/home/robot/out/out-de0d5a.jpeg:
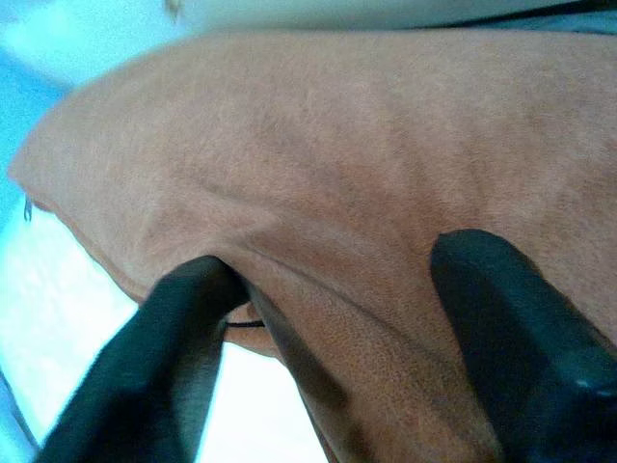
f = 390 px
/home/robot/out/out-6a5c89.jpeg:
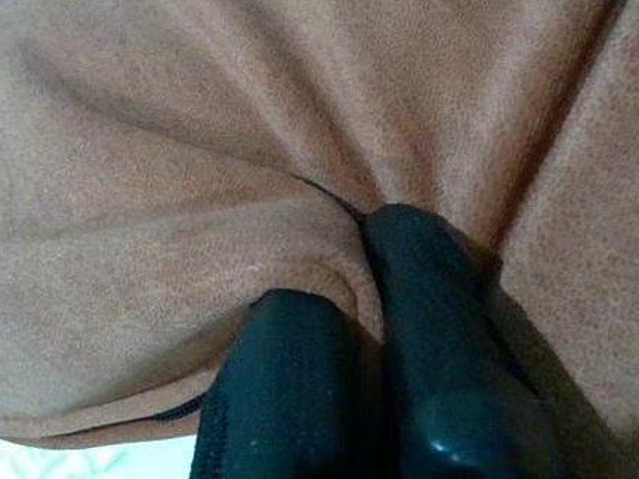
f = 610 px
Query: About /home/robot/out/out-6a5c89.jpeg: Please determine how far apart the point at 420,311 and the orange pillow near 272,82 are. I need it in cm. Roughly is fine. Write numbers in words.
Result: five centimetres
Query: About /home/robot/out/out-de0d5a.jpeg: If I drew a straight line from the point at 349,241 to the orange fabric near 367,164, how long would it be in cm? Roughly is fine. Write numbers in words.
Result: three centimetres
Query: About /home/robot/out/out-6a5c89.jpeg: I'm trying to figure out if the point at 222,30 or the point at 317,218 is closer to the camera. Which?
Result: the point at 317,218
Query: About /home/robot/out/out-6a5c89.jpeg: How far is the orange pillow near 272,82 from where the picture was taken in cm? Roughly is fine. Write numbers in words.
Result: ten centimetres
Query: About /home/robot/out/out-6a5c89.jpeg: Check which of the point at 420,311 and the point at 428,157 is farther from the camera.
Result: the point at 428,157
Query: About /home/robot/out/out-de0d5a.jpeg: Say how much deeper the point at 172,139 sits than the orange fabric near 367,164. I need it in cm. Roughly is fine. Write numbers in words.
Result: four centimetres
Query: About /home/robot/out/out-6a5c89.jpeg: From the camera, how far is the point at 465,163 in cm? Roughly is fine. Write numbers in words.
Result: nine centimetres
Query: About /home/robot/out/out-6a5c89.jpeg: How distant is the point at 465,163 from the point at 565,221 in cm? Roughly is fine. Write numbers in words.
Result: two centimetres
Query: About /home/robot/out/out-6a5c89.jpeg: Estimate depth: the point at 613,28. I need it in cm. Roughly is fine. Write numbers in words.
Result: nine centimetres
